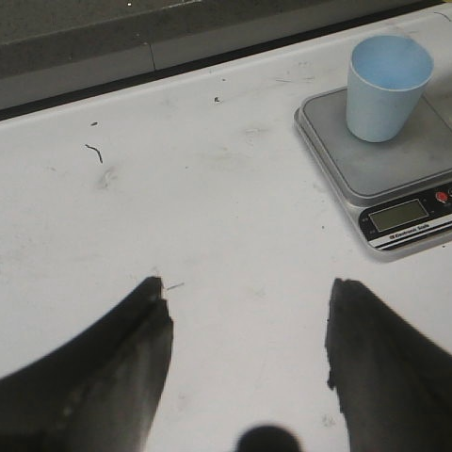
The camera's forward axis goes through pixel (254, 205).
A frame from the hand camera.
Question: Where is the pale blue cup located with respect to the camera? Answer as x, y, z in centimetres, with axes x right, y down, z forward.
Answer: 13.4, -13.7, 45.8

